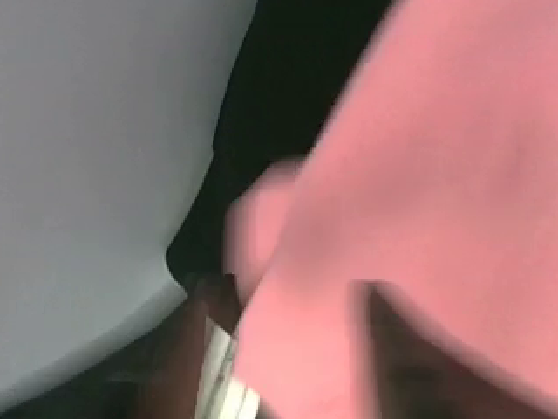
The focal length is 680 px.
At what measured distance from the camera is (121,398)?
80 mm

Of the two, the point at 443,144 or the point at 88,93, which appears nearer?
the point at 443,144

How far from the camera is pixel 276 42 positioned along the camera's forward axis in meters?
0.256

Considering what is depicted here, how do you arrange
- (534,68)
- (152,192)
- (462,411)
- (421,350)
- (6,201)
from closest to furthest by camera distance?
(462,411), (421,350), (534,68), (6,201), (152,192)

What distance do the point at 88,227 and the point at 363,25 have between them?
4.72 inches

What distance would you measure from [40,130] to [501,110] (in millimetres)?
132

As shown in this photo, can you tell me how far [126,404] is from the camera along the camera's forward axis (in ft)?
0.259

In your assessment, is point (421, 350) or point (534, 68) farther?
point (534, 68)

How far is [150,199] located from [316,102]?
2.99 inches

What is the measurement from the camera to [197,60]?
25.7 centimetres

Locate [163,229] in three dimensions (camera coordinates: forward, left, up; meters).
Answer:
(0.286, 0.048, -0.008)

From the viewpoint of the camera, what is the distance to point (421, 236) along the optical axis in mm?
187

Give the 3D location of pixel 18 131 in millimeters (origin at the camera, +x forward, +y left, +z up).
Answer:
(195, 74, 22)

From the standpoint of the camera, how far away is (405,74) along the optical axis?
0.187m

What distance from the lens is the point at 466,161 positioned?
185 mm

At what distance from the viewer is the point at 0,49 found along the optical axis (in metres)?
0.178

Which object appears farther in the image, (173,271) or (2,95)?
(173,271)

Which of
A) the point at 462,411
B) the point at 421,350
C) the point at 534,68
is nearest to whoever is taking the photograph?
the point at 462,411

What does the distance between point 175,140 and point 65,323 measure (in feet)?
0.264

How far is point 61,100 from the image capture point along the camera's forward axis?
205 millimetres

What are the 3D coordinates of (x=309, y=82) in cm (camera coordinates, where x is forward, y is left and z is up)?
(24.8, -1.1, 4.6)

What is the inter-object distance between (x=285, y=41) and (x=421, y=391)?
189 millimetres

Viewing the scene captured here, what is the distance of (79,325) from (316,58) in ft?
0.443
